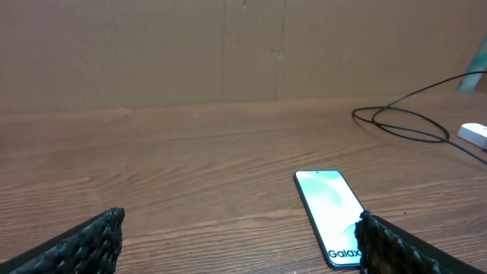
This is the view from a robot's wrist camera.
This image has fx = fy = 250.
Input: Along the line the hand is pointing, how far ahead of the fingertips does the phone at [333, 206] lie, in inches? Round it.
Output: 7 in
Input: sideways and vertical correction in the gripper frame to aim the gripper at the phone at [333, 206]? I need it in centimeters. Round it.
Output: right by 12 cm, down by 15 cm
